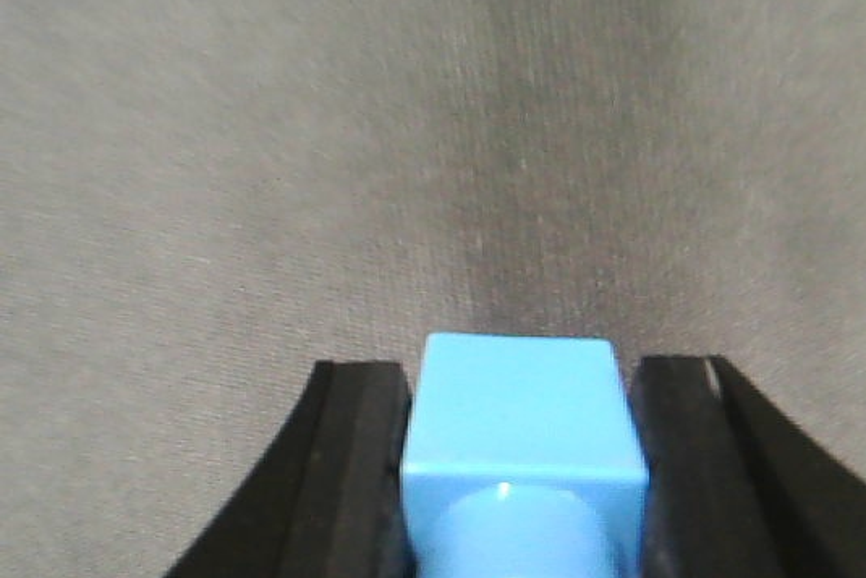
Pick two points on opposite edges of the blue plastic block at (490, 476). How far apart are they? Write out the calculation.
Physical size ≈ 2.7 cm
Opposite edges: (402, 476), (646, 476)
Size in the image = 646 - 402 = 244 px
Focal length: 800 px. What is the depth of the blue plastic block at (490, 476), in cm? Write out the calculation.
Depth = focal length × physical size / size in the image = 800 × 2.7 / 244 = 8.9 cm
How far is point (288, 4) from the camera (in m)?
0.22
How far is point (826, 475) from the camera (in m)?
0.08
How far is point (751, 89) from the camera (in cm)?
21.8
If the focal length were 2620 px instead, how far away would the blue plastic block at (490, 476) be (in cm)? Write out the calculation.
Depth = focal length × physical size / size in the image = 2620 × 2.7 / 244 = 29.0 cm
